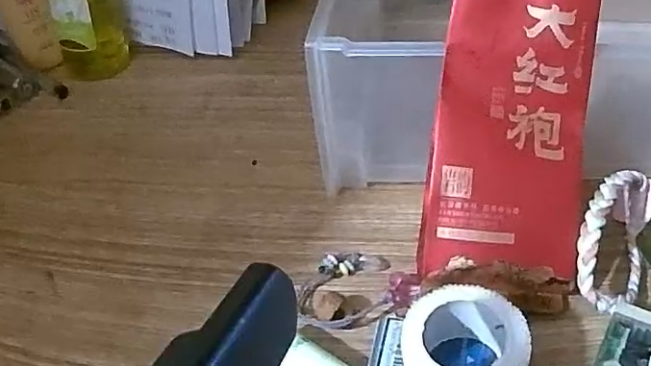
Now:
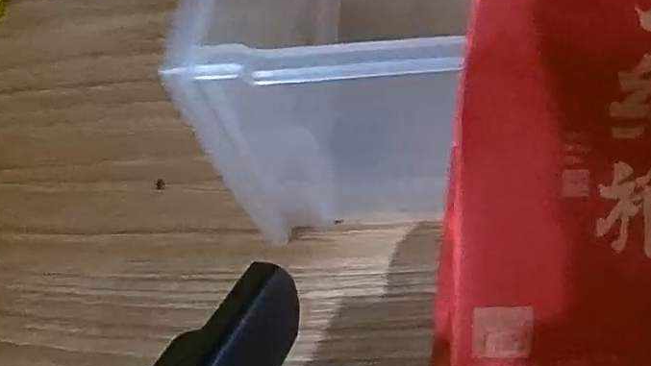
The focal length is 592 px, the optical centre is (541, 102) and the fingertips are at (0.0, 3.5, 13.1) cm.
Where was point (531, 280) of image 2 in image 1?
[473, 156]
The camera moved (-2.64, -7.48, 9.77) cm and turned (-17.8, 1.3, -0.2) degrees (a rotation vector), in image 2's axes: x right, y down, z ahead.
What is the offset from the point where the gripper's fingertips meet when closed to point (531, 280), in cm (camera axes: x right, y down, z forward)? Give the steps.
Match in image 1: (473, 156)
Lens distortion: small
Without the rotation = (473, 156) rotated by (17.8, -1.3, 0.2) degrees = (458, -31)
Parallax in y = -31 - 280 = -311 px
Pixels from centre = -31 - 102 = -133 px
Depth = (focal length * move down - pixels from centre * move ahead) / parallax = (592 * (-7.48) - (-133) * 9.77) / (-311) = (-4428.16 - (-1299.41)) / (-311) = -3128.75 / (-311) = 10.1 cm
Right of the camera ~ -0.2 cm
Down from the camera ~ 3.2 cm
From the fingertips = (right, down, depth) - fingertips = (-0.2, 3.2, 10.1) - (0.0, 3.5, 13.1) = (-0.2, -0.3, -3.0) cm
Between the fingers? maybe
